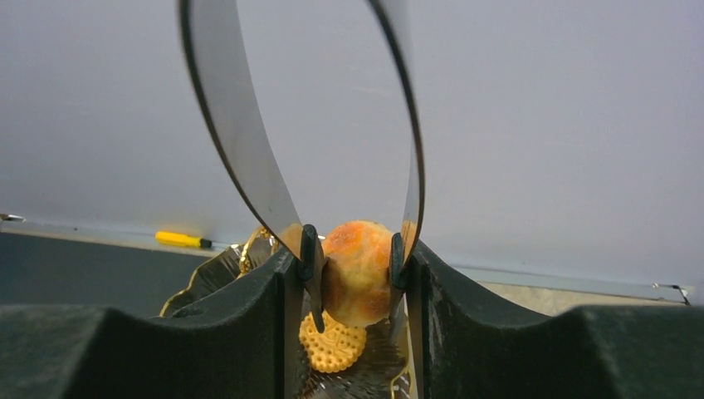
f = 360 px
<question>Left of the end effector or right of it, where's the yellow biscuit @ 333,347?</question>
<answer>left</answer>
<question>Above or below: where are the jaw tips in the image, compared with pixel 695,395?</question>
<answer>above</answer>
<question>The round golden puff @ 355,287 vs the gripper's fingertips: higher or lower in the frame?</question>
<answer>lower</answer>
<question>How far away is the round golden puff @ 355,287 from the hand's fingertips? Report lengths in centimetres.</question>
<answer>2.2 cm</answer>
